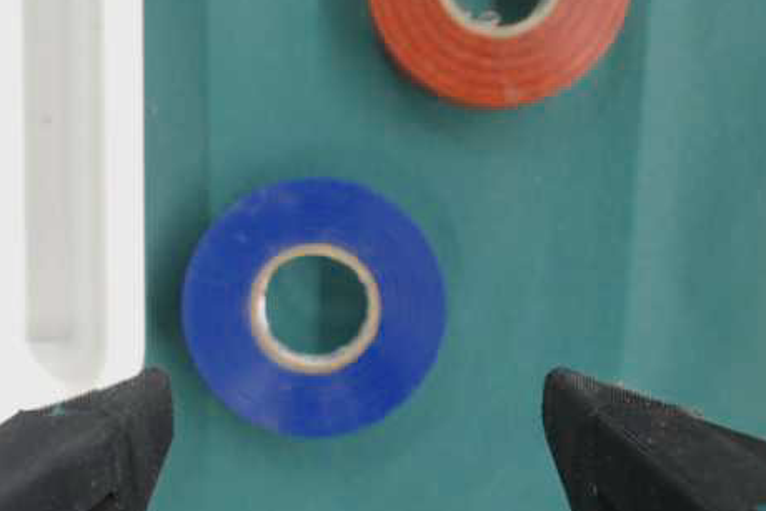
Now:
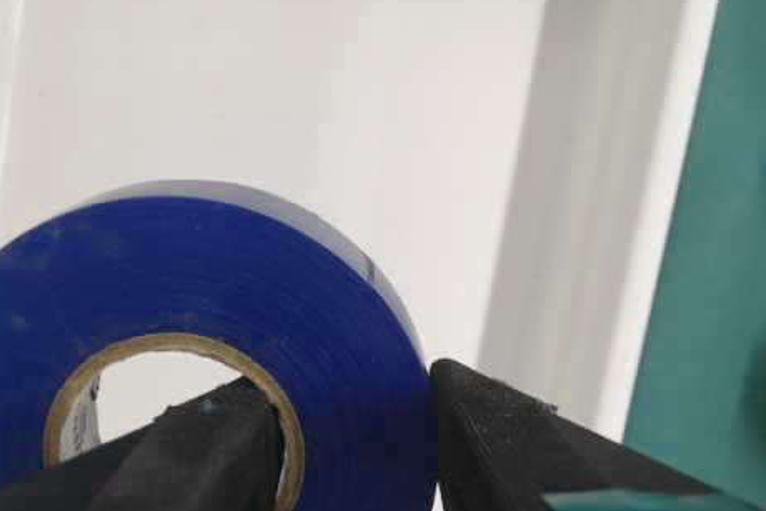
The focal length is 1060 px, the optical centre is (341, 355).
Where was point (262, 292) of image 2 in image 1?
moved
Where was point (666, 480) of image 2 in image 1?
on the gripper
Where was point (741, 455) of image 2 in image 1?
[333, 56]
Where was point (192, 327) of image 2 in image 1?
moved
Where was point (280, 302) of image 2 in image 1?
moved
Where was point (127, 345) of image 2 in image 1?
moved
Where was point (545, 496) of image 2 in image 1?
on the gripper
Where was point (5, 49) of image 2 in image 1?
out of view
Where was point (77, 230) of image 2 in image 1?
moved
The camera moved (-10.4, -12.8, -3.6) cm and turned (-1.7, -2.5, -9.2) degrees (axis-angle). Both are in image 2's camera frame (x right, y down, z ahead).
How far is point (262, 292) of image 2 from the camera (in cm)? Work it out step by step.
In image 1: it moved, so can't triangulate
Estimated depth ≈ 14.1 cm
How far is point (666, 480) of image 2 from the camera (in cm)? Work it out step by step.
In image 1: it moves with the camera, so can't triangulate
Estimated depth ≈ 10.5 cm
